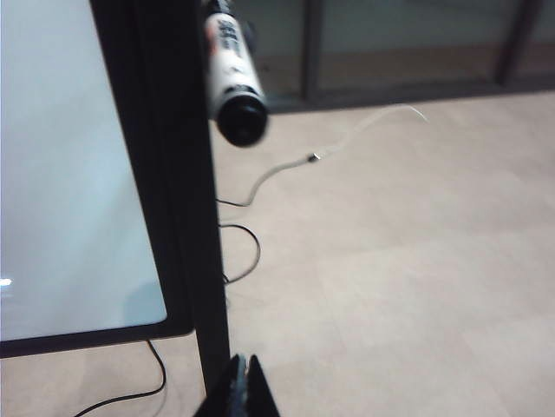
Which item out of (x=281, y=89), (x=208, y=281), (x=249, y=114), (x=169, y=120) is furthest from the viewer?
(x=281, y=89)

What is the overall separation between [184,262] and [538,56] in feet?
7.61

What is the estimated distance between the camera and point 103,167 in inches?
6.94

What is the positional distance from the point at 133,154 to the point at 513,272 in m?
1.32

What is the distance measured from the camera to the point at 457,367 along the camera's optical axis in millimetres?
963

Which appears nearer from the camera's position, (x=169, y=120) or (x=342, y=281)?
(x=169, y=120)

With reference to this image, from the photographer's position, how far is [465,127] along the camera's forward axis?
1882 mm

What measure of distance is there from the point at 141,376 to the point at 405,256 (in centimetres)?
82.0

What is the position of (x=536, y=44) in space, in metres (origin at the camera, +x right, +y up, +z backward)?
(1.227, 0.784, -1.905)

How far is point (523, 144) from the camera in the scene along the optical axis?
5.855ft

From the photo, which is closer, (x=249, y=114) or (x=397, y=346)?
(x=249, y=114)

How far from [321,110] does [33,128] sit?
6.095ft

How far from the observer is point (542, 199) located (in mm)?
1493

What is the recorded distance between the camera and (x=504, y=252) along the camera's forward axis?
1.28 meters

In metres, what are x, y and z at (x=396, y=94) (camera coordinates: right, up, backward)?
(0.552, 0.544, -1.910)

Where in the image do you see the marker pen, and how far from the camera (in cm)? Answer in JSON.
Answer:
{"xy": [231, 75], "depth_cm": 11.7}

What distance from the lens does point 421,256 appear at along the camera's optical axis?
1.25m

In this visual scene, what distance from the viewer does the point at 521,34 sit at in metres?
1.82
